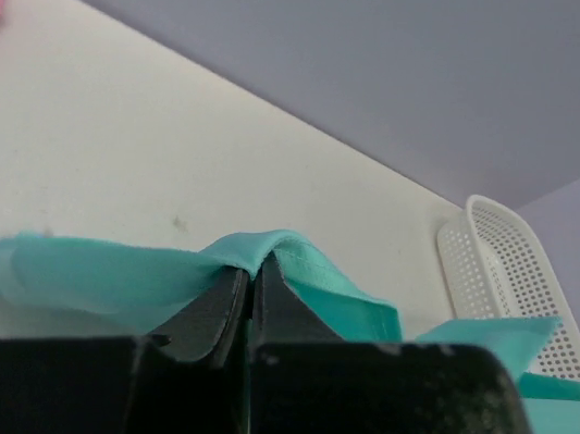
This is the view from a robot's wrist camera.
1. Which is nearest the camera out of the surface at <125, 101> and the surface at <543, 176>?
the surface at <125, 101>
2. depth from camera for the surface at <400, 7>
roughly 52.1 centimetres
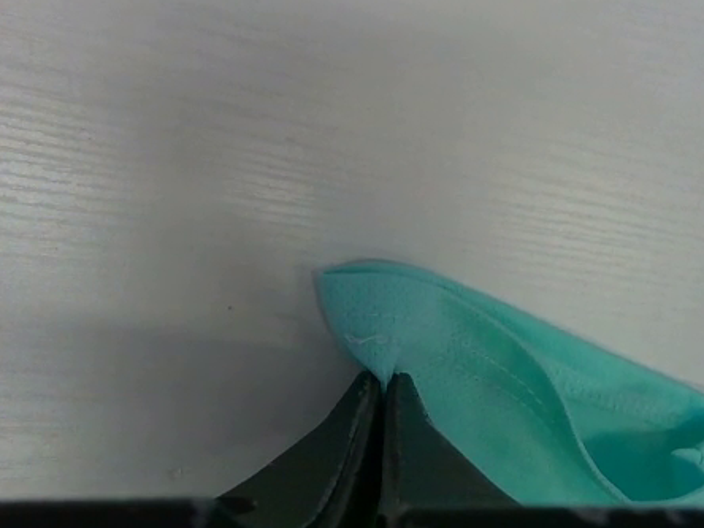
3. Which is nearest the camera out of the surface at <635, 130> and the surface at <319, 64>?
the surface at <319, 64>
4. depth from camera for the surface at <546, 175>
roughly 15.3 centimetres
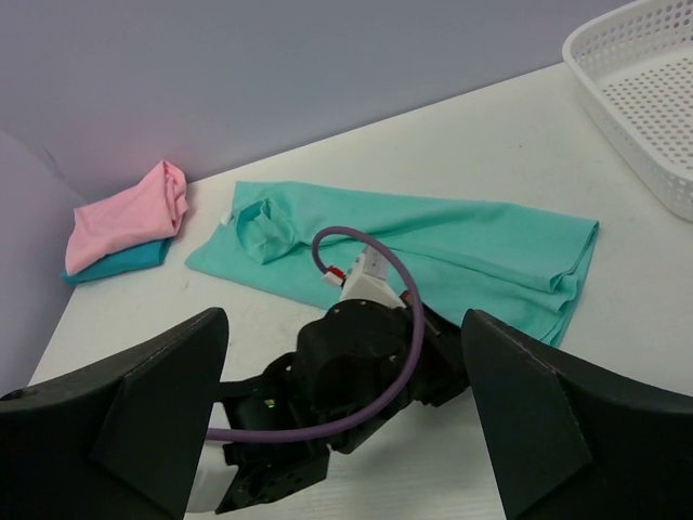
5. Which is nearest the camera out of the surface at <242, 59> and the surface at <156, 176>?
the surface at <242, 59>
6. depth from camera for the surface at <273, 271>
roughly 63.3 centimetres
